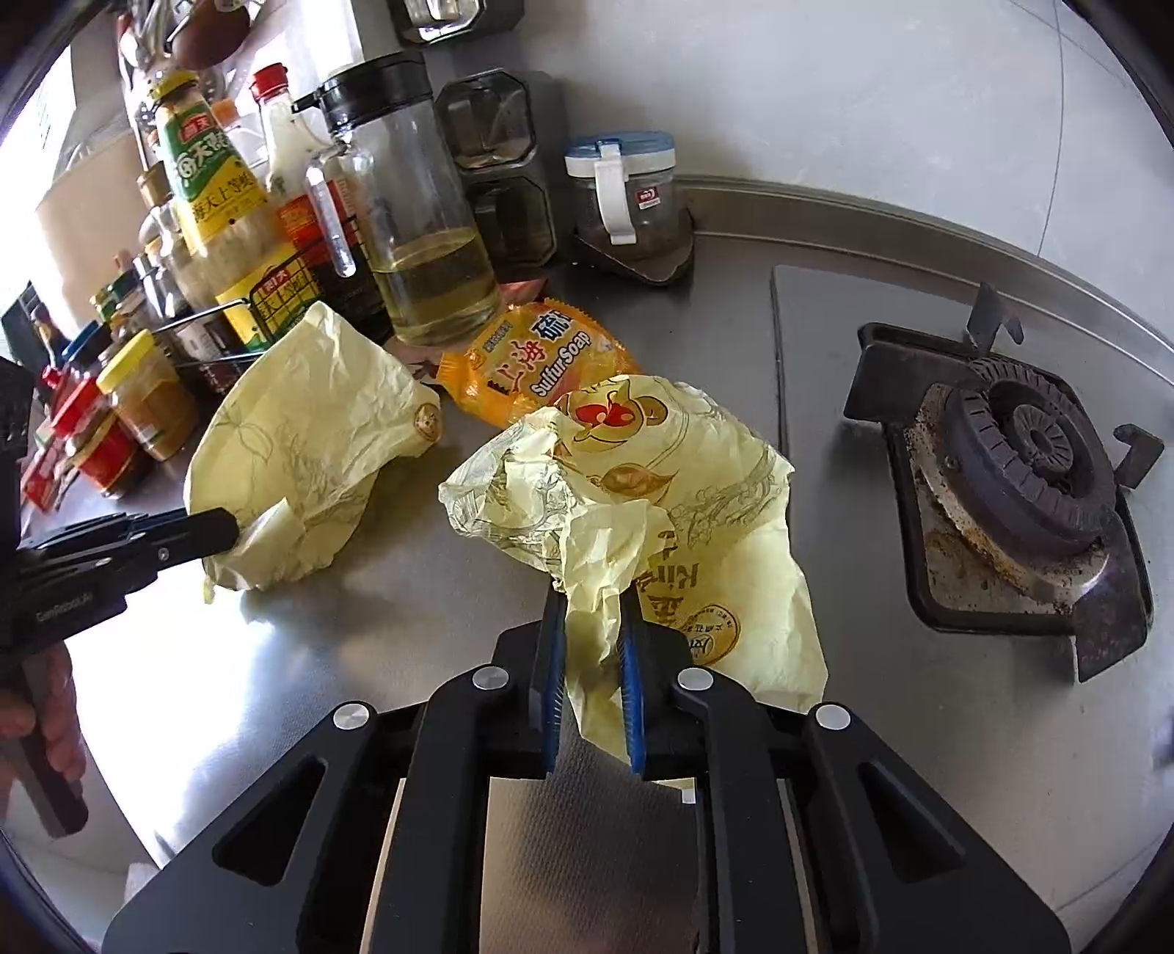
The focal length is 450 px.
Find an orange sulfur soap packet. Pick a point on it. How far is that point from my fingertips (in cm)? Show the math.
Where the fingertips would meet: at (589, 607), depth: about 12.9 cm
Orange sulfur soap packet: at (544, 360), depth: about 19.5 cm
Forward = object depth - fingertip depth = 19.5 - 12.9 = 6.6 cm
Right of the fingertips: about -2.0 cm
Down from the fingertips: about -9.1 cm
Total distance = sqrt(forward^2 + right^2 + down^2) = sqrt(6.6^2 + (-2.0)^2 + (-9.1)^2) = 11.4 cm
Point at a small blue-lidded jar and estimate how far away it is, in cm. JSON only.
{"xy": [624, 191], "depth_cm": 24.7}
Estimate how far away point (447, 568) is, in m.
0.178
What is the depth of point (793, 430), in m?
0.187
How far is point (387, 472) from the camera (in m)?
0.218
